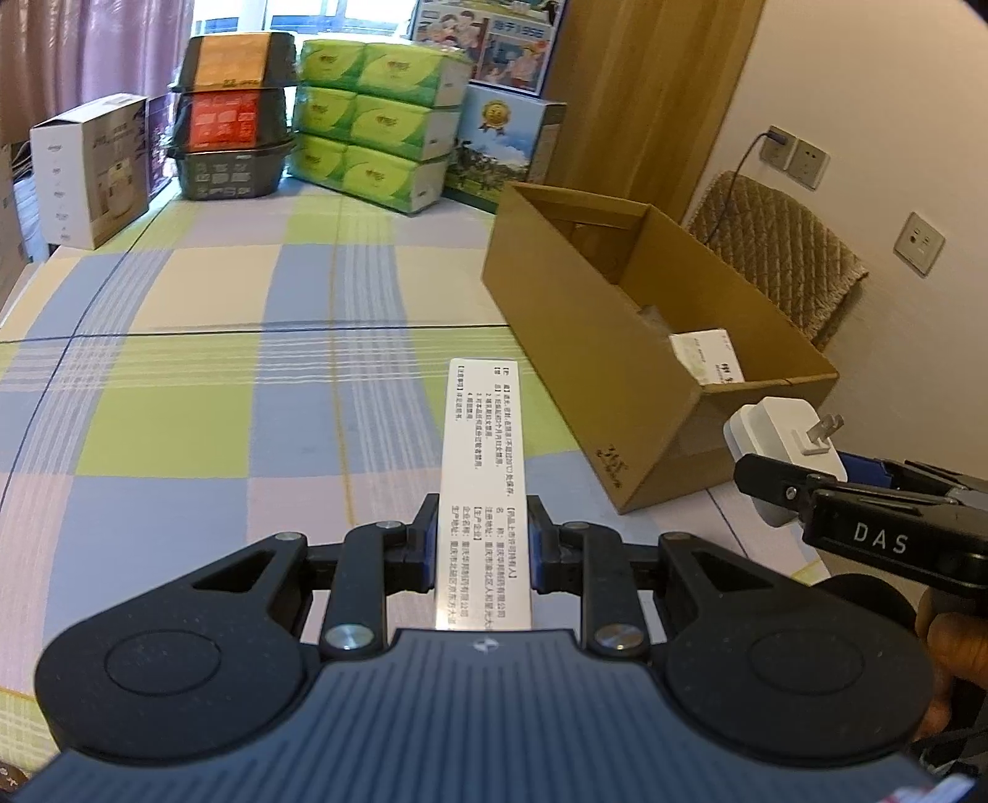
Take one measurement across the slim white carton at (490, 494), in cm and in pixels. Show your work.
Physical size ≈ 2.5 cm
Edges: (439, 494), (526, 494)
Size in the image = 526 - 439 = 87 px
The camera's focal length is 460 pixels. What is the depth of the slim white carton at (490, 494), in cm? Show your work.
Distance from the camera = focal length · physical size / size in the image = 460 · 2.5 / 87 = 13.2 cm
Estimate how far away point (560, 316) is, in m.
0.386
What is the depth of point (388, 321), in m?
0.452
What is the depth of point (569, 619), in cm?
26.4
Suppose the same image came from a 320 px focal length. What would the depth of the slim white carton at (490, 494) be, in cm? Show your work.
Distance from the camera = focal length · physical size / size in the image = 320 · 2.5 / 87 = 9.2 cm
